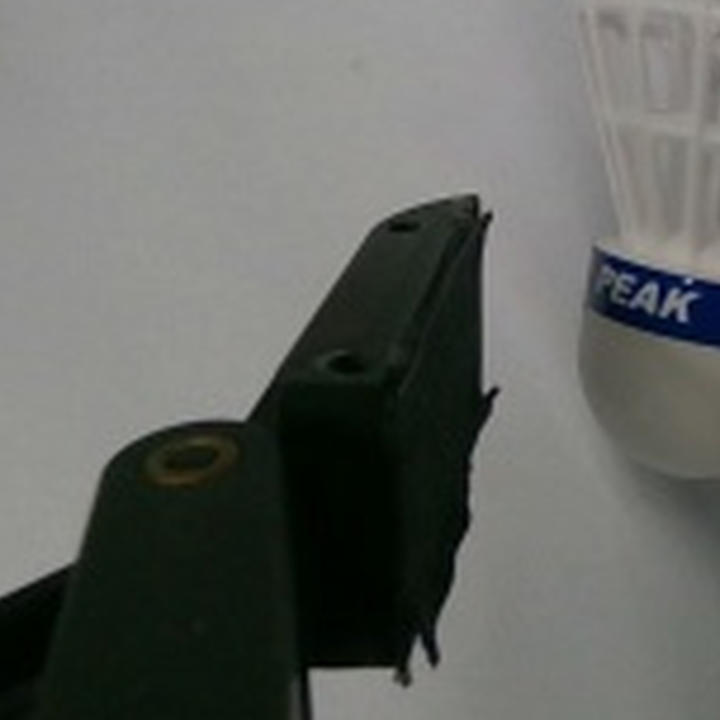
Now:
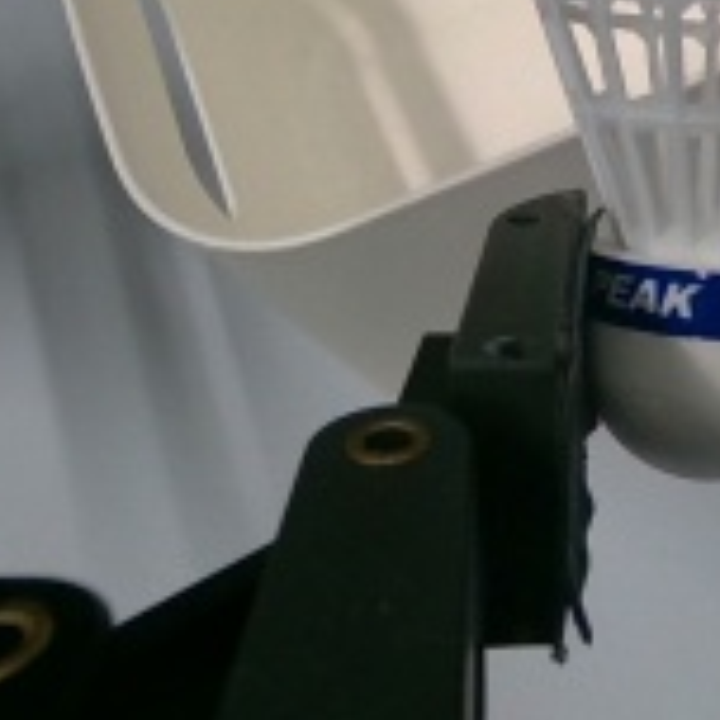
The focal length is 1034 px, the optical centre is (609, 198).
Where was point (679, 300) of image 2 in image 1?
moved
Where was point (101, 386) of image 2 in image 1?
out of view
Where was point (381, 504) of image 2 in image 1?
on the gripper
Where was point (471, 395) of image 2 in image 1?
on the gripper
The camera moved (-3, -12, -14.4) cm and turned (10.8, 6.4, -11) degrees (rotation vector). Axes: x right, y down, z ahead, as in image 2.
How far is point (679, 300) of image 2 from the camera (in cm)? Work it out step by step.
In image 1: it moved, so can't triangulate
Estimated depth ≈ 8.5 cm
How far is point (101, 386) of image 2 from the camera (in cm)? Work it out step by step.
In image 1: out of view, so can't triangulate
Estimated depth ≈ 33.3 cm
